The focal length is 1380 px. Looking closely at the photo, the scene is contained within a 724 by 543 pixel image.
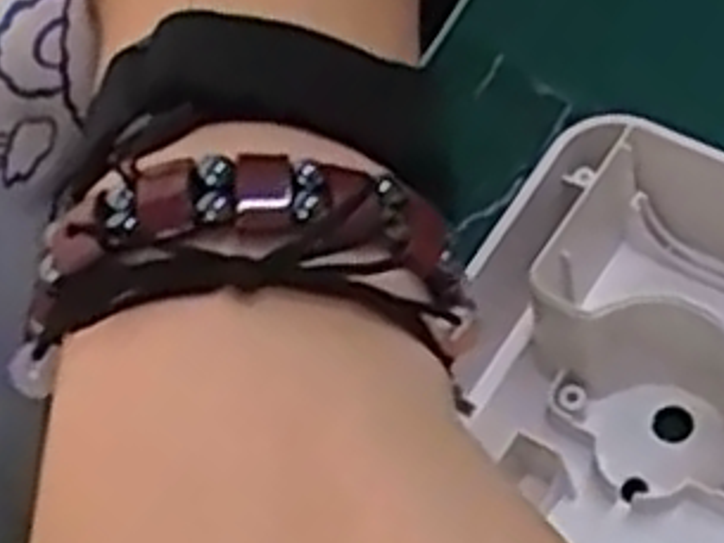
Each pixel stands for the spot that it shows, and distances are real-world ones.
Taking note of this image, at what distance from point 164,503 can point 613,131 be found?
0.455ft

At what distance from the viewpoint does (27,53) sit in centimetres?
26.9

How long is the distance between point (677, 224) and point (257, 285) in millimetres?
134

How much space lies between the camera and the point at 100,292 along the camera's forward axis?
0.201 m

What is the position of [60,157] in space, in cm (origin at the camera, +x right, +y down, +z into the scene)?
(-5.9, -2.3, 28.6)

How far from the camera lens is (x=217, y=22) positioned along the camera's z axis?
0.733ft

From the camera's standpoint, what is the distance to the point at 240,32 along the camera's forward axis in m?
0.225

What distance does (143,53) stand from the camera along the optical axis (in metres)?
0.223

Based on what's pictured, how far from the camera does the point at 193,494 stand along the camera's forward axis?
18.4 cm

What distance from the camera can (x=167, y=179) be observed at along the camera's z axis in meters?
0.200

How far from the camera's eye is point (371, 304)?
20.2cm

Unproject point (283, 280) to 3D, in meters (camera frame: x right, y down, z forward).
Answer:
(-0.011, 0.001, 0.196)

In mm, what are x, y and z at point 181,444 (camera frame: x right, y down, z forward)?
(-23, 23, 186)

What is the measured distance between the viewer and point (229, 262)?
0.195 meters
